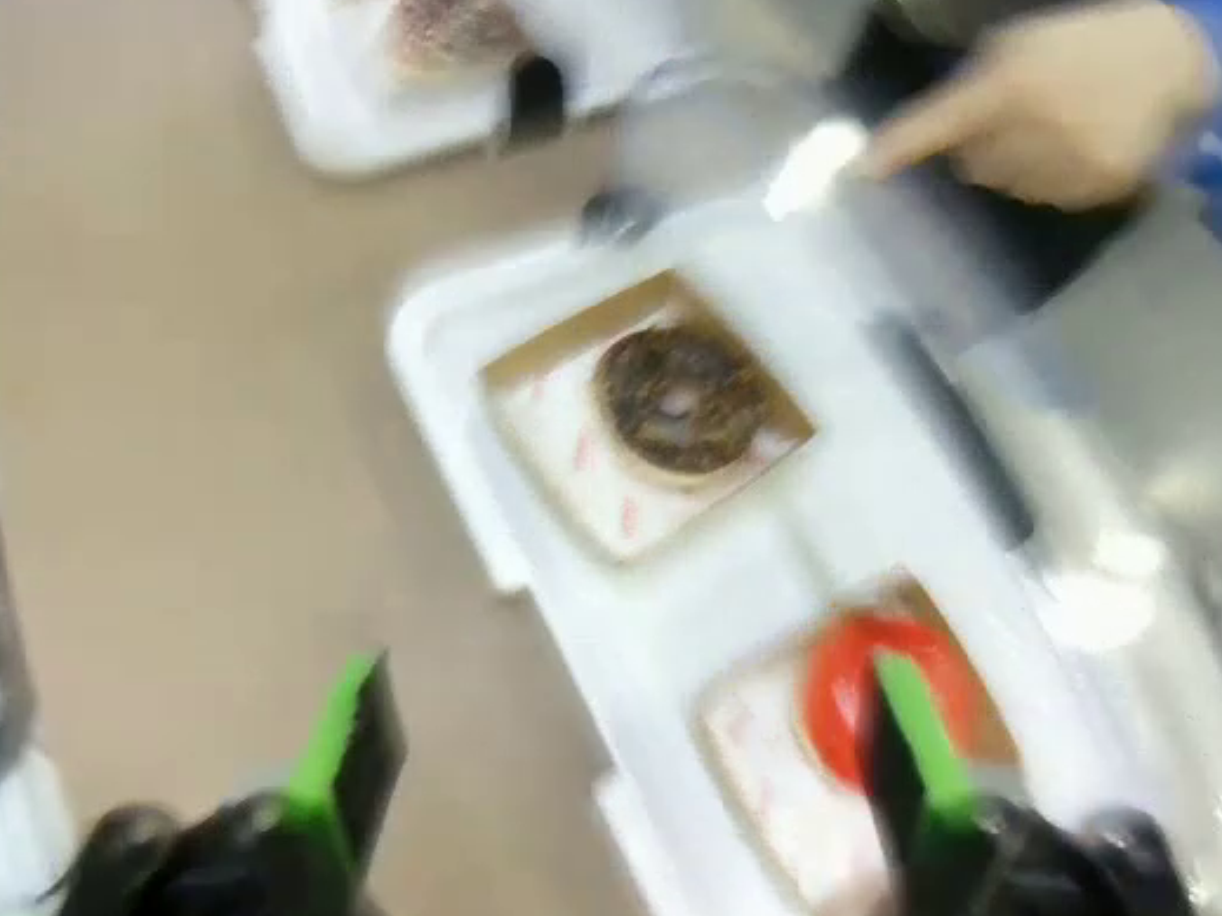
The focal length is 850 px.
Hey, how wide's the chocolate donut at column 681, row 394?
9.3 centimeters
please estimate depth for the chocolate donut at column 681, row 394
45.5 centimeters
